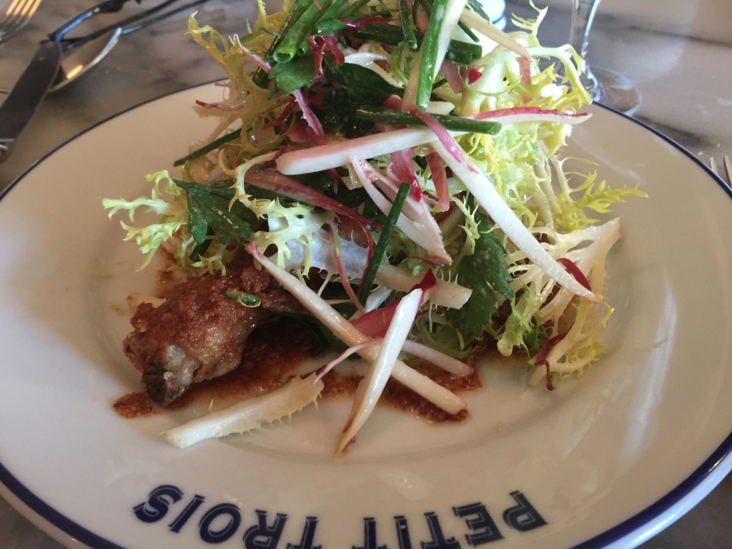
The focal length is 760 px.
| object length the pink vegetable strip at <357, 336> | 8.6 cm |
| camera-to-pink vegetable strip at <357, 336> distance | 24.7 cm |
